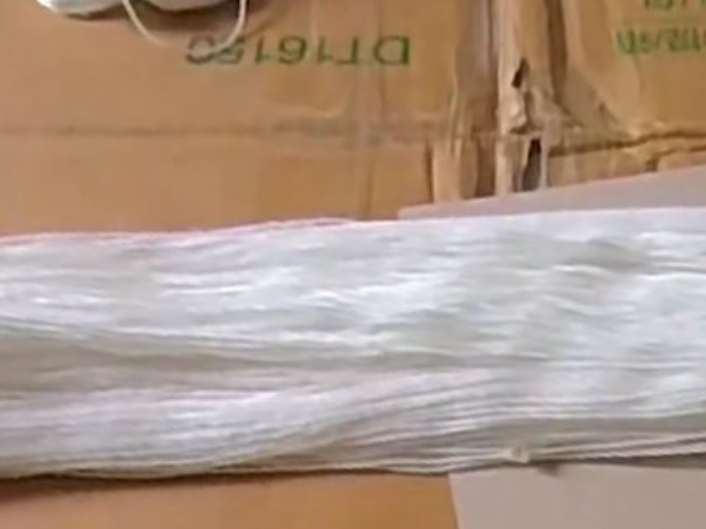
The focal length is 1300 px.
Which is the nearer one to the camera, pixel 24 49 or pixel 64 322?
pixel 64 322

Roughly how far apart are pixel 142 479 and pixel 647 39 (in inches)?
7.45

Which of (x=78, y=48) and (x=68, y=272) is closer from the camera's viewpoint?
(x=68, y=272)

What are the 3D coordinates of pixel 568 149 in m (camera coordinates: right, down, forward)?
(0.056, -0.030, 0.336)

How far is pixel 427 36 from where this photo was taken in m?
0.372

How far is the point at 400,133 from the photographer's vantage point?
34.6cm

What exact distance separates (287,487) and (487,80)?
5.45 inches

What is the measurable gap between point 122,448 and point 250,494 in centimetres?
2.9

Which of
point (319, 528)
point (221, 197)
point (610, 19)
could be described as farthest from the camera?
point (610, 19)

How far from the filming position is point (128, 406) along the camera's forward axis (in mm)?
279

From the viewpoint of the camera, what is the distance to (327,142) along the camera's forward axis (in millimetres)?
346

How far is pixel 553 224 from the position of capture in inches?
11.56

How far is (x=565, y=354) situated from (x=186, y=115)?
139 millimetres

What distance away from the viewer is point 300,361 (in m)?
0.278

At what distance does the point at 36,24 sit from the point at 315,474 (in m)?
0.180

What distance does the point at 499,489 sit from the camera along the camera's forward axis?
27.0 cm

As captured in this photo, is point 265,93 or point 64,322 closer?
point 64,322

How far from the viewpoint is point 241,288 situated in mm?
289

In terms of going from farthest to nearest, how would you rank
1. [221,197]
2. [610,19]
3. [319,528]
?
[610,19] → [221,197] → [319,528]

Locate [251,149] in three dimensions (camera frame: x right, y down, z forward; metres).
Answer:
(-0.027, -0.031, 0.347)

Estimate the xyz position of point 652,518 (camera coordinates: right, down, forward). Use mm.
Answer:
(62, 52, 264)

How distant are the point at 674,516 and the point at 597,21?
0.163 metres

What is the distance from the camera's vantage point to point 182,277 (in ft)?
0.958
